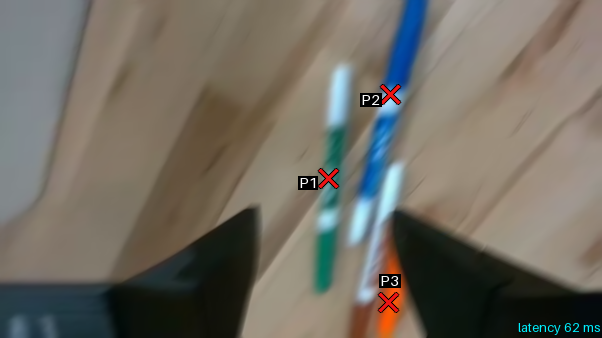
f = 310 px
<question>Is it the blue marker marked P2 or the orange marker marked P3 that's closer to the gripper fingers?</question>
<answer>The blue marker</answer>
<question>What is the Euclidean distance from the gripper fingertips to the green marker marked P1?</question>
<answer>6.1 centimetres</answer>
